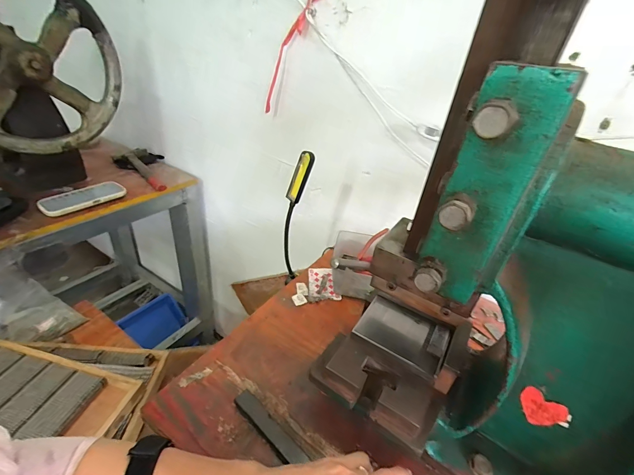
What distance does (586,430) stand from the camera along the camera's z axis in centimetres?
29.4

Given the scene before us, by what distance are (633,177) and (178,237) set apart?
1.12 metres

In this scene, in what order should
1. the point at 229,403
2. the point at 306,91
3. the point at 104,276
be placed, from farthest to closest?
the point at 104,276 > the point at 306,91 > the point at 229,403

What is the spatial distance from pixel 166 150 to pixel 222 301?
0.57 meters

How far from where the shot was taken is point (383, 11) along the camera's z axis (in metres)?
0.56

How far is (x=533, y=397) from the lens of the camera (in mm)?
311

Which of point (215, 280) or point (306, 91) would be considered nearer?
point (306, 91)

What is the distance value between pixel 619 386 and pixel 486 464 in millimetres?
158

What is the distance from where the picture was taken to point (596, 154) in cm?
20.9

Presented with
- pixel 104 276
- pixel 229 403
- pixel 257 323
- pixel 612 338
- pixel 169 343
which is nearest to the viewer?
pixel 612 338

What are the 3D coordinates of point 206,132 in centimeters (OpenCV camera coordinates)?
(-32.0, -30.2, 90.8)

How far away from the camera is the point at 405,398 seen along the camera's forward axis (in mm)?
316

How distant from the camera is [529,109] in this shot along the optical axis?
159 mm

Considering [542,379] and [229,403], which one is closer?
[542,379]

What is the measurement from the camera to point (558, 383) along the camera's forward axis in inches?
11.51

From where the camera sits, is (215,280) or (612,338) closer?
(612,338)

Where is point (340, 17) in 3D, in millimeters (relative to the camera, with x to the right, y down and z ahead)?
(42, -387, 552)

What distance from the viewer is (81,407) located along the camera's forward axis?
1.655ft

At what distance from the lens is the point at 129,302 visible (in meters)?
1.37

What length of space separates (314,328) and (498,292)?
31.7cm

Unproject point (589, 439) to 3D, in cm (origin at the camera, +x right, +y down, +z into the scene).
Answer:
(25.5, 18.9, 29.5)

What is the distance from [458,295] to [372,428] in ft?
0.80

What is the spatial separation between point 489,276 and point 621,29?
402 millimetres
